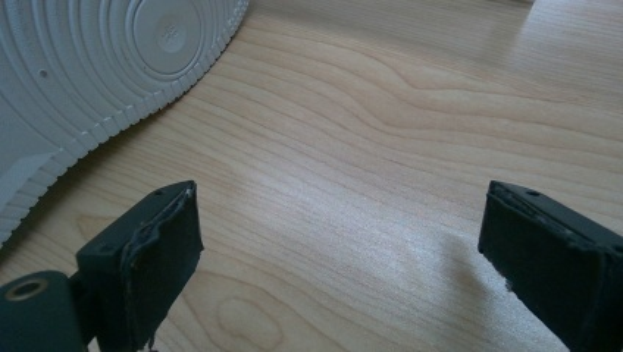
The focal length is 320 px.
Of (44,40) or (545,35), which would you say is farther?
(545,35)

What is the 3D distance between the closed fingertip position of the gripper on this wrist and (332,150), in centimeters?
3.0

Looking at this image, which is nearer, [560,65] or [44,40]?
[44,40]

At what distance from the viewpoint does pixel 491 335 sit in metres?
0.098

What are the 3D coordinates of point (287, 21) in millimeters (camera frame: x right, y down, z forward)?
(-14, -89, 183)

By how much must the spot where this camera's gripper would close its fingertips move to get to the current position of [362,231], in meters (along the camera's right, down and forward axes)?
(0.010, 0.014, 0.006)

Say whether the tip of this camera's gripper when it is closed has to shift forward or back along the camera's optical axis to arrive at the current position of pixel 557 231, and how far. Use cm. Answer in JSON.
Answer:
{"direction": "back", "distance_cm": 4.8}

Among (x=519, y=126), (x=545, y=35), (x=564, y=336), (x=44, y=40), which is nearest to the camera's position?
(x=564, y=336)

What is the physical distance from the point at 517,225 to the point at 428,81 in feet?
0.303

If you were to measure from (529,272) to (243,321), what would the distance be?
0.086 m

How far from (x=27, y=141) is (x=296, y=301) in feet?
0.368

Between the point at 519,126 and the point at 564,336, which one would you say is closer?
the point at 564,336

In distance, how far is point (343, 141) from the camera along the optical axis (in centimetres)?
13.9

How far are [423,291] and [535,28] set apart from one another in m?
0.141

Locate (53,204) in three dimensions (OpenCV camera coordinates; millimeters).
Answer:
(-116, 13, 143)

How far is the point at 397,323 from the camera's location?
4.04 inches

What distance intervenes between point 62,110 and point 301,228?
10.0 centimetres

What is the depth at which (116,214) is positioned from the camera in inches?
5.34

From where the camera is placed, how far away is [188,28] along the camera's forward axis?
0.148m

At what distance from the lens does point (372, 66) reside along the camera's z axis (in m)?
0.157

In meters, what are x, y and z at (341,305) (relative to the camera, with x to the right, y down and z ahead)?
(0.010, 0.044, 0.107)

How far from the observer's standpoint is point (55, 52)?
0.357 ft

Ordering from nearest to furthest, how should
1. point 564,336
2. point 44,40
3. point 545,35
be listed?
point 564,336
point 44,40
point 545,35

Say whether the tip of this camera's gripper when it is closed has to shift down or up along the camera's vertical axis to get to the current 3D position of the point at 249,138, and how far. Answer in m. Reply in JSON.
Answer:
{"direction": "up", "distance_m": 0.024}

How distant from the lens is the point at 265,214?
12.7 cm

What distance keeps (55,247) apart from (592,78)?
240mm

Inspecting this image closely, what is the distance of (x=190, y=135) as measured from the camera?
5.96 inches
